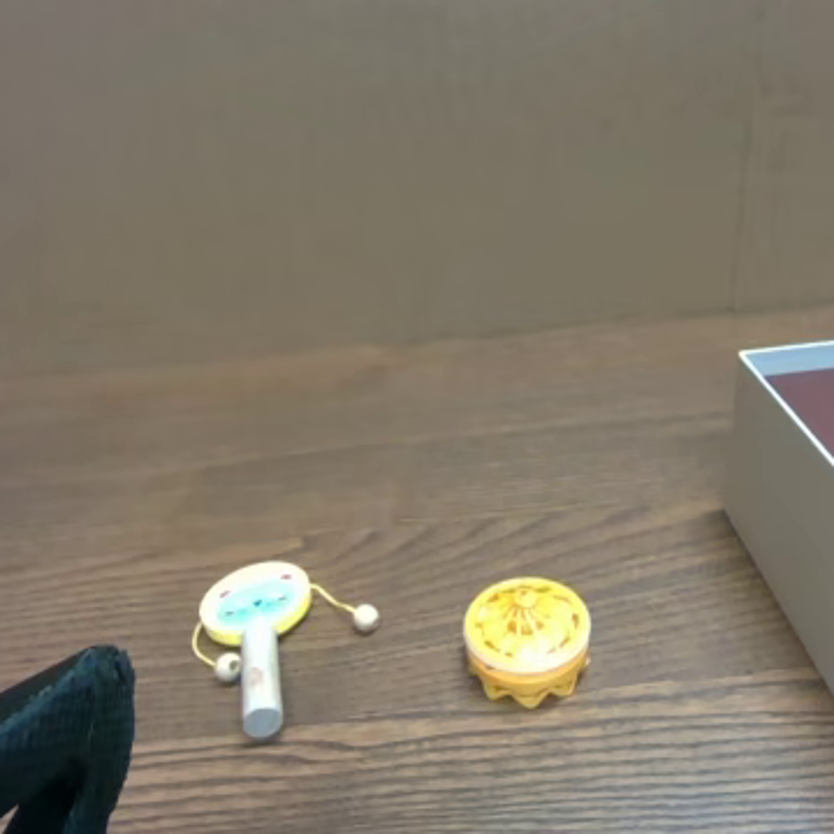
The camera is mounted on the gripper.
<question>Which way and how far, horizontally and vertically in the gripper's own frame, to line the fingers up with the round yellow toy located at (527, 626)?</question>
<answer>Right by 1.0 cm, down by 13.7 cm.</answer>
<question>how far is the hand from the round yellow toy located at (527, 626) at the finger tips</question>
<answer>21.6 cm.</answer>
